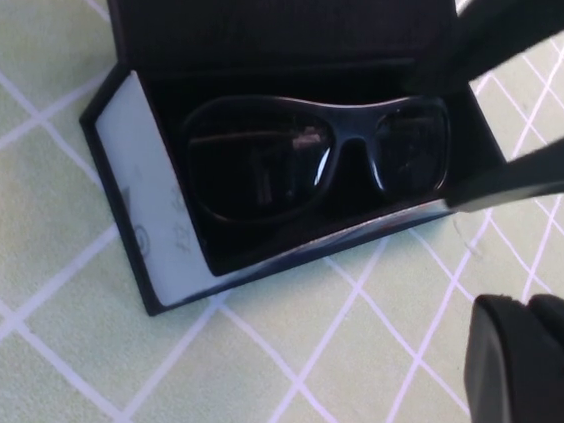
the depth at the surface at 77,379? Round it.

About 16 centimetres

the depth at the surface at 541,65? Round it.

About 40 centimetres

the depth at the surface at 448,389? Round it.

About 24 centimetres

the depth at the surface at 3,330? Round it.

About 16 centimetres

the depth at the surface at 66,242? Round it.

About 17 centimetres

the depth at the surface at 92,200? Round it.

About 18 centimetres

